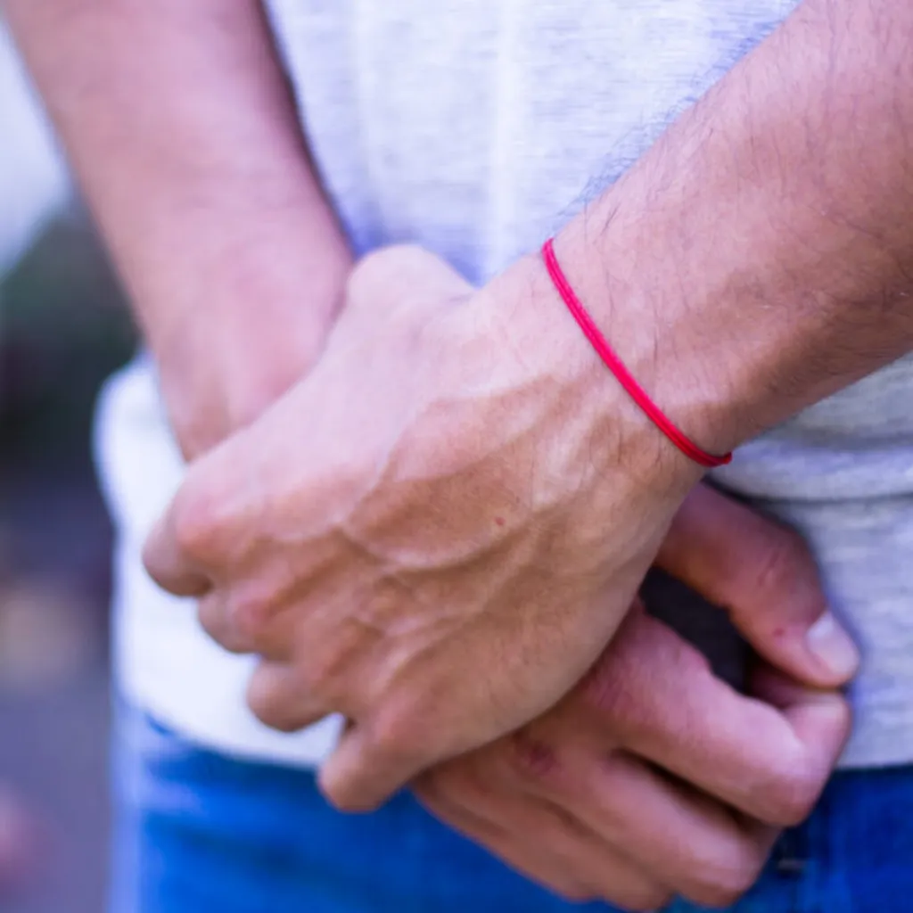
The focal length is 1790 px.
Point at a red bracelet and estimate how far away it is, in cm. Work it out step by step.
Location: (621, 368)
Opposite edges: (542, 245), (707, 466)
Apparent size = √((707 − 542)² + (466 − 245)²) = 276 px
Physical size ≈ 6.0 cm
Distance = focal length × physical size / apparent size = 1790 × 6.0 / 276 = 38.9 cm
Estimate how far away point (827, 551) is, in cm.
43.4
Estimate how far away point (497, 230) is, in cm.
45.1
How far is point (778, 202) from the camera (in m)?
0.372
